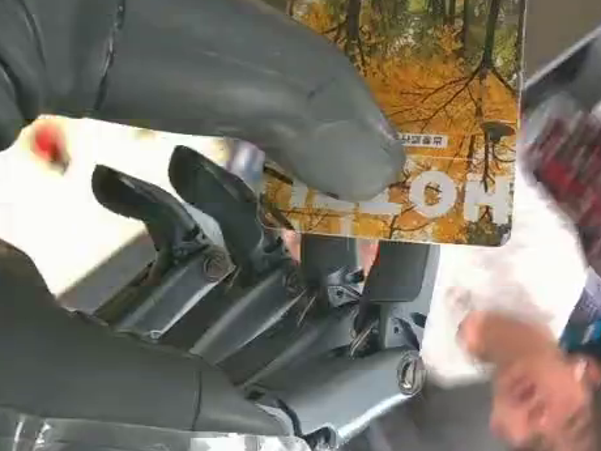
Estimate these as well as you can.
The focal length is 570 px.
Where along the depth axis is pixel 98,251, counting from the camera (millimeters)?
That's 658 mm.
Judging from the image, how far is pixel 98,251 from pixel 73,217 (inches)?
Close to 3.3 in.
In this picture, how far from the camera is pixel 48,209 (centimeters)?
I'd estimate 55.2 cm.
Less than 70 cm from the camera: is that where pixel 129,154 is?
yes
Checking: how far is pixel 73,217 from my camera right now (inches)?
Pixel 73,217 sits about 23.0 in away.
